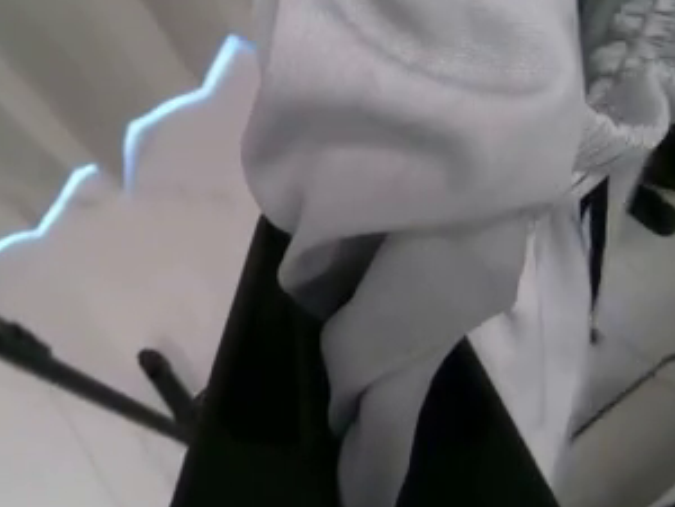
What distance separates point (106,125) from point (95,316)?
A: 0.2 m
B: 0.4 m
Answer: B: 0.4 m
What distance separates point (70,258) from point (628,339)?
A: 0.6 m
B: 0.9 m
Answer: B: 0.9 m
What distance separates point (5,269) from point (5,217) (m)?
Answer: 0.1 m
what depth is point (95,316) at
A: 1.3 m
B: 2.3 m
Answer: A: 1.3 m
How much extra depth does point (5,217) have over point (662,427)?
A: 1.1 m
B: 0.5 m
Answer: B: 0.5 m
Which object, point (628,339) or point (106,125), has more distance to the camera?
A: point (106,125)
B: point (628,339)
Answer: A: point (106,125)
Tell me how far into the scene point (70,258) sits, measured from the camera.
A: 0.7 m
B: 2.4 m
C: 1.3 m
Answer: C: 1.3 m
